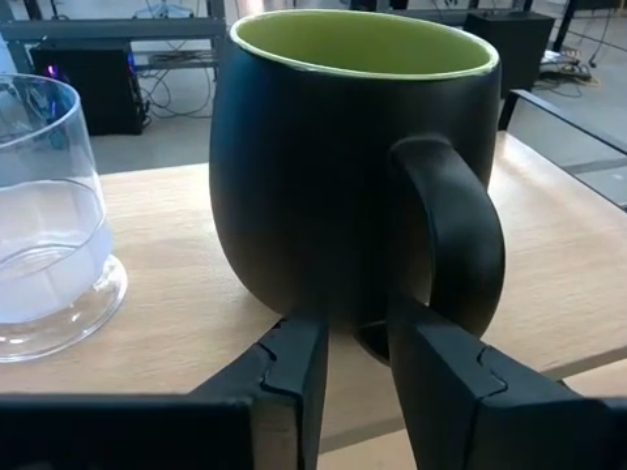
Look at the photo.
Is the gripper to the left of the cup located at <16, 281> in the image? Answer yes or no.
No
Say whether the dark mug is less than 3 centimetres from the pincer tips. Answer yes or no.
No
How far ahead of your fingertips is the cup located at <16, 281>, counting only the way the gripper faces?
About 3 centimetres
